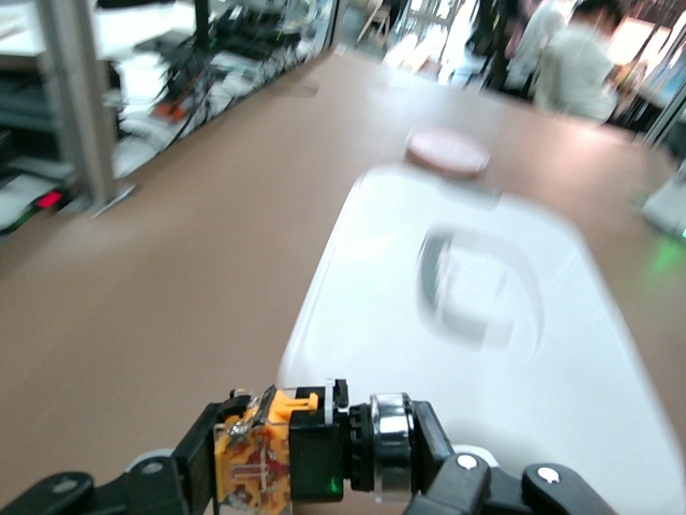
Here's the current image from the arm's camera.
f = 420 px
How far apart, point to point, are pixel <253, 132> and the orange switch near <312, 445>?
78 centimeters
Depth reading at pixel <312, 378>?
22 centimeters
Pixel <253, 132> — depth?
82 centimeters
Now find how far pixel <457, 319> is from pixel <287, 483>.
18 centimeters
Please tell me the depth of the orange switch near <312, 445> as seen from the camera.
13 centimeters
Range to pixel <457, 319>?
28 centimeters
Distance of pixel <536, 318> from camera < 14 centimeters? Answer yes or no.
no
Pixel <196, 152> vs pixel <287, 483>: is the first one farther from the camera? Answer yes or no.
yes
